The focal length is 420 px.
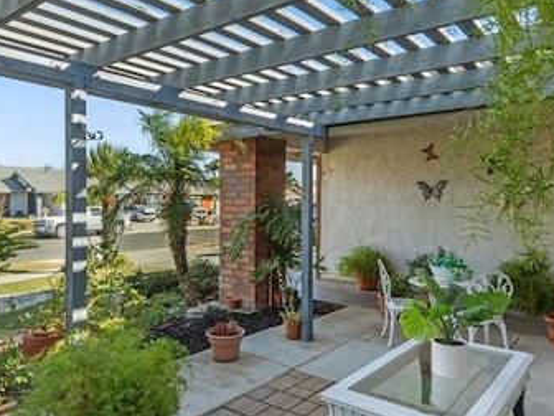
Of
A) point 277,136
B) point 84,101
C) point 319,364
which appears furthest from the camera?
point 277,136

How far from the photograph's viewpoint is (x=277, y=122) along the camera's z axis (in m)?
4.94

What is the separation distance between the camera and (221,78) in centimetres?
368

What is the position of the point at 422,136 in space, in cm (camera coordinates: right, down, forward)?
(237, -116, 680)

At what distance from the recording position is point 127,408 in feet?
7.32

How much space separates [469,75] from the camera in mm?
4063

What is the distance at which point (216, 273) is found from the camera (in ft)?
25.5

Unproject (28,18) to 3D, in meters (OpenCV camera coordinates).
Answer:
(-1.62, -1.24, 2.79)

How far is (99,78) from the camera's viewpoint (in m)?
3.42

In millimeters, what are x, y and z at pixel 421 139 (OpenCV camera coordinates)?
(2347, -1110, 6817)

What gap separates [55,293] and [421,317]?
12.1 ft

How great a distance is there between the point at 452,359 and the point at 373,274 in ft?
14.5

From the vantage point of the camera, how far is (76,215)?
10.6 ft

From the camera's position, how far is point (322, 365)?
427 cm

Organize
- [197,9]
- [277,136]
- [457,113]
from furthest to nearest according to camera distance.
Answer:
[277,136], [457,113], [197,9]

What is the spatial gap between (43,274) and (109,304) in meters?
8.15

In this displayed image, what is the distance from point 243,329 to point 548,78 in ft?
13.1

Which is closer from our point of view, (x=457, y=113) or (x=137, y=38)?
(x=137, y=38)

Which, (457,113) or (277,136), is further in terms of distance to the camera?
(277,136)

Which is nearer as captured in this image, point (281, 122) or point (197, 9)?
point (197, 9)

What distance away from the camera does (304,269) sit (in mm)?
5187

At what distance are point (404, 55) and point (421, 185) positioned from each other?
11.8 ft

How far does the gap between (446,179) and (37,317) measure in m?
5.74
